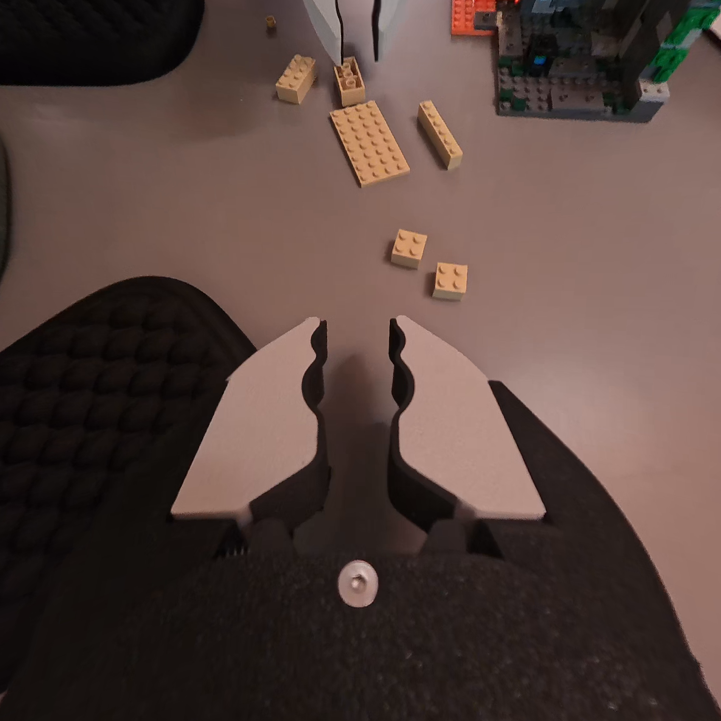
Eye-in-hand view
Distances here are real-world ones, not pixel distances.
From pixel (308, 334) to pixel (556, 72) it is 261 mm.
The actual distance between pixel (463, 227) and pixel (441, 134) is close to 63 mm.
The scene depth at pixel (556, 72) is 220 mm.
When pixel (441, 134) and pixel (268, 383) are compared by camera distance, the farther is pixel (441, 134).
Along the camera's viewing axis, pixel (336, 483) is 161 mm out.
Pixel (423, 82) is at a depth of 230 mm.
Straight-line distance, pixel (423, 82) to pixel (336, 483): 267 mm.
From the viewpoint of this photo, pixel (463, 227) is 197 mm away.
